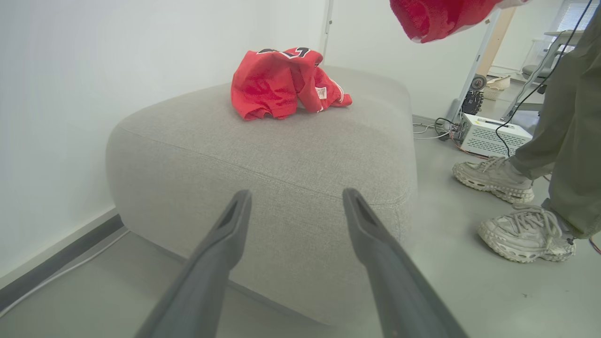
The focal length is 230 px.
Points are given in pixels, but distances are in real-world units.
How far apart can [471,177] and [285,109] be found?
34.76 inches

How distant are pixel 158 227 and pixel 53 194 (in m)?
0.26

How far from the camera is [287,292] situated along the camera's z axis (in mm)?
343

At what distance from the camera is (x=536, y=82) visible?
1.57m

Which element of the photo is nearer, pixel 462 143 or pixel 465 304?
pixel 465 304

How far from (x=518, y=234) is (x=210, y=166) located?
79.6 cm

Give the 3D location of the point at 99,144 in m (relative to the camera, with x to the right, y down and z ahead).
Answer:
(-0.444, -0.044, 0.497)

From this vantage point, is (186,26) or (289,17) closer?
(186,26)

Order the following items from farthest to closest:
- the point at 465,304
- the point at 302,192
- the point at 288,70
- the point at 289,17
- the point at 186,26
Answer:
the point at 289,17
the point at 186,26
the point at 465,304
the point at 288,70
the point at 302,192

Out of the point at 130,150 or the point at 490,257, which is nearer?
the point at 130,150

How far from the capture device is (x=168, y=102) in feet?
1.46

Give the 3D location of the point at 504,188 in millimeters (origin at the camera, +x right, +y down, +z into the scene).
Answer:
(758, 89, 831)

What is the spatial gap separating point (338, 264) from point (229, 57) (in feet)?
2.50

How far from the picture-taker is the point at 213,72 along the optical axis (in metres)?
0.75

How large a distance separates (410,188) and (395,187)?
3.7 cm

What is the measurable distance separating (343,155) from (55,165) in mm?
550

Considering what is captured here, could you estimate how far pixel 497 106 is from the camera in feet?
6.27

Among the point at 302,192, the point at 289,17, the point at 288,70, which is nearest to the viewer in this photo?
the point at 302,192

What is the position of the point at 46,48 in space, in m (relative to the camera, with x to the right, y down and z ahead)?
(-0.423, -0.194, 0.356)

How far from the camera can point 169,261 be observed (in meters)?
0.53

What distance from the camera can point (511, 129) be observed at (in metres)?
1.06

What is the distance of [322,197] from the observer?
0.28 m

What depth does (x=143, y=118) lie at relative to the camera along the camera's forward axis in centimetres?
39.5
